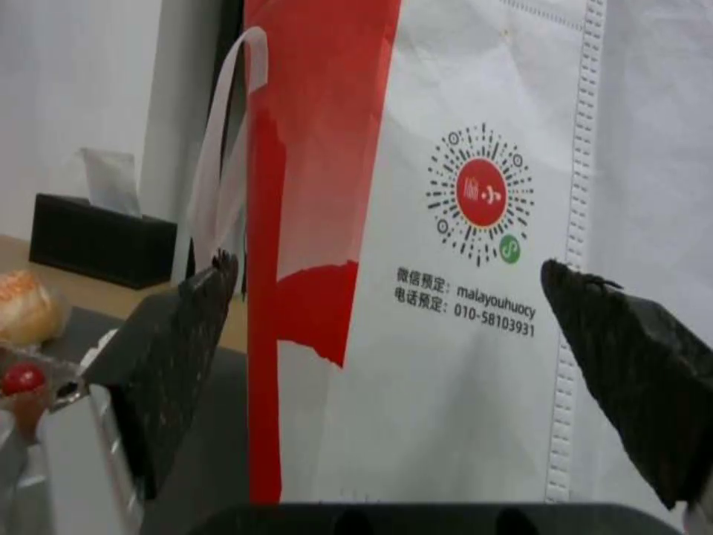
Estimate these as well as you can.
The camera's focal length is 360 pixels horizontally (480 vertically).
Q1. I'd like to know the width of the small round red logo seen at (481,190). A rough figure will do.
A1. 22 millimeters

Q2. Next, the distance between the small round red logo seen at (481,190) and the bag seen at (422,162). A rough figure will do.
A2. 27 millimeters

